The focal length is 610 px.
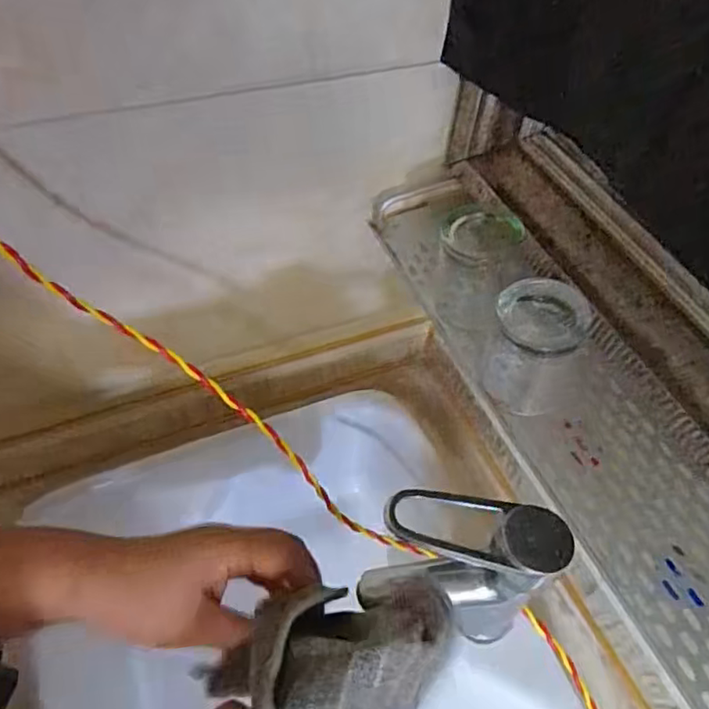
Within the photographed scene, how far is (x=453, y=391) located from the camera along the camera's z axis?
2.379 ft

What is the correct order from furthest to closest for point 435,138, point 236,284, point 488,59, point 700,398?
point 236,284
point 435,138
point 488,59
point 700,398

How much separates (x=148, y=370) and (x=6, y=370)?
0.416 feet

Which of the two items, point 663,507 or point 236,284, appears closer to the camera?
point 663,507

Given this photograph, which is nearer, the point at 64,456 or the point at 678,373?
the point at 678,373

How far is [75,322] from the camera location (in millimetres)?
573

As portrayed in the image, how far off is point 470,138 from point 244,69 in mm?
200

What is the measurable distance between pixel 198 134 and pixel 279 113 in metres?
0.063

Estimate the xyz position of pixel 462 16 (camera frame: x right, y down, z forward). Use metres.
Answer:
(0.081, -0.251, 0.457)

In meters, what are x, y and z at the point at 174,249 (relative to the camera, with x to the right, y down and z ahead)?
(-0.153, -0.089, 0.525)

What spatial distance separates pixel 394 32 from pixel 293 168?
0.131 meters

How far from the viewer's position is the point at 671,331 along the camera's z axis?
402 millimetres

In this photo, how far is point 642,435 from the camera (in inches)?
17.32

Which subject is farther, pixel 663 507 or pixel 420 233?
pixel 420 233

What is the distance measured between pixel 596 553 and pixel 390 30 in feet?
1.323

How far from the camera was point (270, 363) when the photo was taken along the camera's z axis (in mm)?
699

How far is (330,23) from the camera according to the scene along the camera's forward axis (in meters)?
0.443

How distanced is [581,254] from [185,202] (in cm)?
31.6

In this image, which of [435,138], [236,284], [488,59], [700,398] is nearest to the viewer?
[700,398]

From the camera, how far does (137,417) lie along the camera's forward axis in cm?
65.8

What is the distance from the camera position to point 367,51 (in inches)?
18.23

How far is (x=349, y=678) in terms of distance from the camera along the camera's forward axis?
0.862ft

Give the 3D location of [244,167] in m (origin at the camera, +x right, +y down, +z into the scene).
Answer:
(-0.089, -0.151, 0.500)
